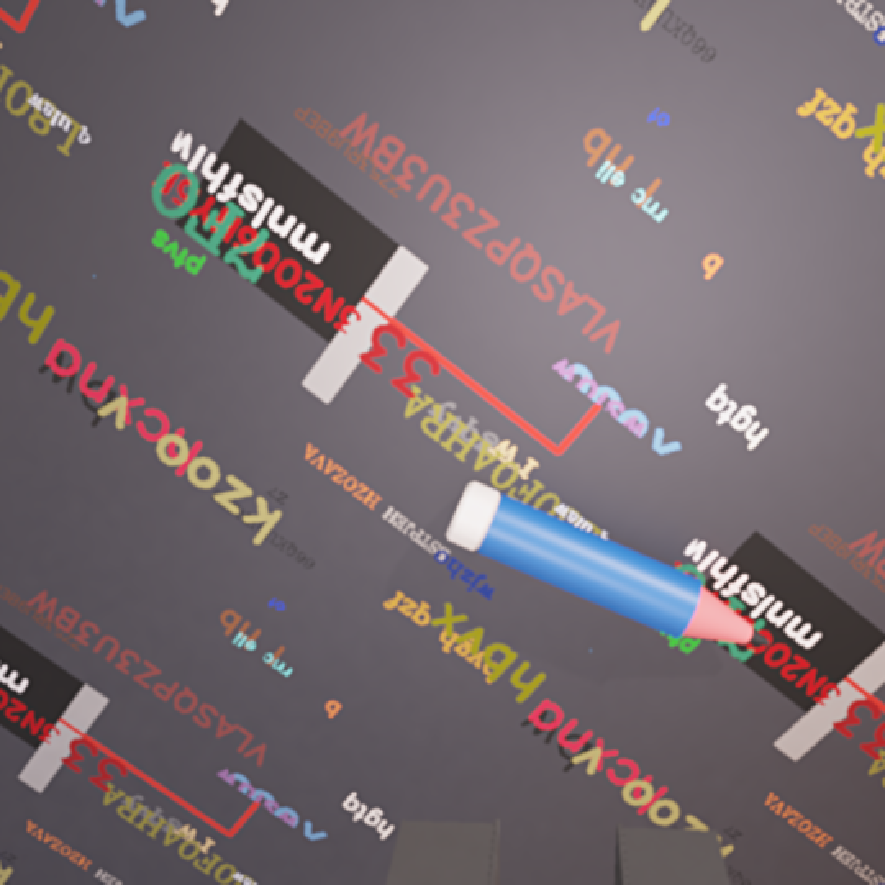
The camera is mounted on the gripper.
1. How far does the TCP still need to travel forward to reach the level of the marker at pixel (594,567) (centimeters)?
About 9.5 centimeters.
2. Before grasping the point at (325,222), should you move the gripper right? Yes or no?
No.
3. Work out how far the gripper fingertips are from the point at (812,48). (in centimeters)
About 16.8 centimeters.
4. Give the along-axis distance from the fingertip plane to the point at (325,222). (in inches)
About 4.5 inches.
